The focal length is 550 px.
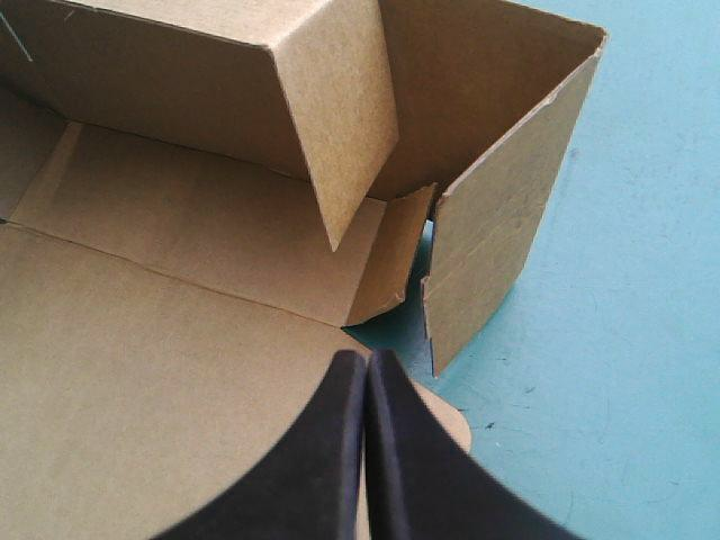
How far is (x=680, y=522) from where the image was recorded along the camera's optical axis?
30.3cm

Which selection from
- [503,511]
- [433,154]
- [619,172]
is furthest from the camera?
[619,172]

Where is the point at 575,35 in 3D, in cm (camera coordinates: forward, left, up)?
(22.6, -8.7, 8.4)

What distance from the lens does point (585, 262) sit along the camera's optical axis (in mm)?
379

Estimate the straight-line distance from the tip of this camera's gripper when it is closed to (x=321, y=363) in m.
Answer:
0.240

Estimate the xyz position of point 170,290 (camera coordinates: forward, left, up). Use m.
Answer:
(0.389, 0.131, -0.033)

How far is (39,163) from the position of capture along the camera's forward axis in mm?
435

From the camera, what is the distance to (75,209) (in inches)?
16.63

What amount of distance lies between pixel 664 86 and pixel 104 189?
0.446 meters

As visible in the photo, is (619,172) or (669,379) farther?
(619,172)

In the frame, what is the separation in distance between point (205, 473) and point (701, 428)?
29.0 centimetres

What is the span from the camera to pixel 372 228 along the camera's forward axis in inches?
15.77

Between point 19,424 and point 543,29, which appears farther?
point 19,424

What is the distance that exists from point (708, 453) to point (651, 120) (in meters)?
0.243

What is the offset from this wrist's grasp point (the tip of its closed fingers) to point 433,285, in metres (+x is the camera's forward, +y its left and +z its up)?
(0.107, -0.030, 0.015)

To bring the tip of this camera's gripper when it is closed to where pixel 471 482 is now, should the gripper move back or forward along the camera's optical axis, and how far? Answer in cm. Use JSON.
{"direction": "back", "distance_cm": 5.0}

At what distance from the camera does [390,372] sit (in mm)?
106

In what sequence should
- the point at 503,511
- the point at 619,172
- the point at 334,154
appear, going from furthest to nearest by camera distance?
the point at 619,172 > the point at 334,154 > the point at 503,511

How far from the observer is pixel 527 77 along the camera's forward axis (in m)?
0.254

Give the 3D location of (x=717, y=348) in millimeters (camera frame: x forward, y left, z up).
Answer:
(346, -221, -64)

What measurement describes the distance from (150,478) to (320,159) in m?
0.220

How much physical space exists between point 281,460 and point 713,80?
1.626ft

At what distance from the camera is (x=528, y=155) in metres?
0.228

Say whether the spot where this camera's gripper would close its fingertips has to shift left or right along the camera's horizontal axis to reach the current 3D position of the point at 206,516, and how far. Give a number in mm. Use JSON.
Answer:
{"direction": "left", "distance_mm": 18}

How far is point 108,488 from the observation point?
1.083 feet

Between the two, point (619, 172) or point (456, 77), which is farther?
point (619, 172)

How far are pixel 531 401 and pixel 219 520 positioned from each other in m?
0.308
